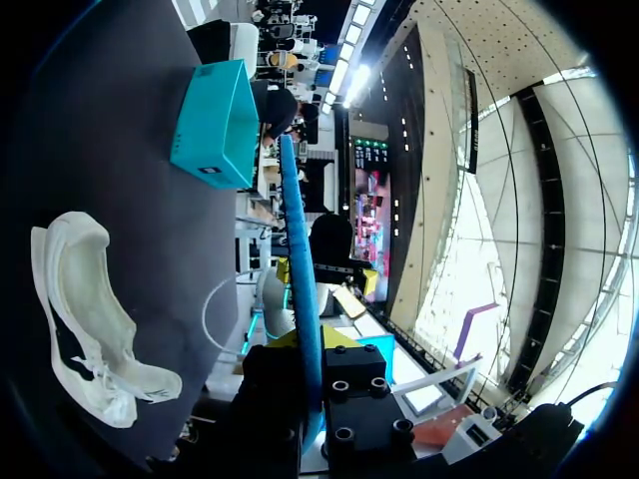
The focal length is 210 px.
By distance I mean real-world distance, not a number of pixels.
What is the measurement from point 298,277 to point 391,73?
8.61 metres

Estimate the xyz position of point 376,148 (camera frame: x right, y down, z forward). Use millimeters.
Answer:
(2043, -3319, 6529)

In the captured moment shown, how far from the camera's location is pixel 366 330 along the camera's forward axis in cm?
508.4

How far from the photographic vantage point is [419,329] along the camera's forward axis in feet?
17.30

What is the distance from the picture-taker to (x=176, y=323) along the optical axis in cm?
41.2

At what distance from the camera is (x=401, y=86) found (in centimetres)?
521.3

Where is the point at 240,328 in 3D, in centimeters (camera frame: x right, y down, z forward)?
(-152.2, 165.7, 373.5)

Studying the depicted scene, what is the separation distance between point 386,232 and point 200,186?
22.617 feet

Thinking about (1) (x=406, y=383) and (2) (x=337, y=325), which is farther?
(2) (x=337, y=325)

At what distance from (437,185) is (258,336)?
6.05m

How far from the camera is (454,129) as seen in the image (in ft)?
14.13

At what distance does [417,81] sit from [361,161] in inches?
138.24

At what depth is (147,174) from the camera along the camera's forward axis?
11.51 inches

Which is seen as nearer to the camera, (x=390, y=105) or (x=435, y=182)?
(x=435, y=182)

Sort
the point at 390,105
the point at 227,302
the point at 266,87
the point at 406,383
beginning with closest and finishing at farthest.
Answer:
the point at 227,302
the point at 266,87
the point at 406,383
the point at 390,105

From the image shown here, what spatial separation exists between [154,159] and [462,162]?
6.31 metres

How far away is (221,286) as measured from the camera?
0.79 metres

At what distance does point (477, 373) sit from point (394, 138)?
691.8cm

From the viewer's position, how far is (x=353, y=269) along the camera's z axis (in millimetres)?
320

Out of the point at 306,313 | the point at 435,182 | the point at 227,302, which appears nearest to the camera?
the point at 306,313

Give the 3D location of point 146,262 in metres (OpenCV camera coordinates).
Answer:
(-0.335, 0.036, 0.313)

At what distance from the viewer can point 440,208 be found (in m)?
5.08

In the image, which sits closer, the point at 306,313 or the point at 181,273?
the point at 306,313
